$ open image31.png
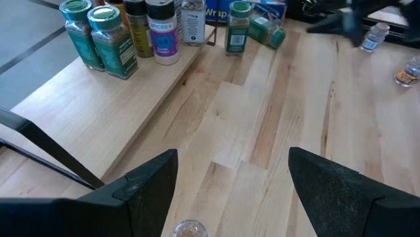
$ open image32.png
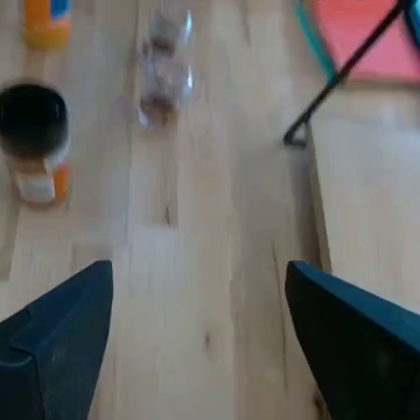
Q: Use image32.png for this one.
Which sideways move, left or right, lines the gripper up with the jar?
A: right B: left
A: B
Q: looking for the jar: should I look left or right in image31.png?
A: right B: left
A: B
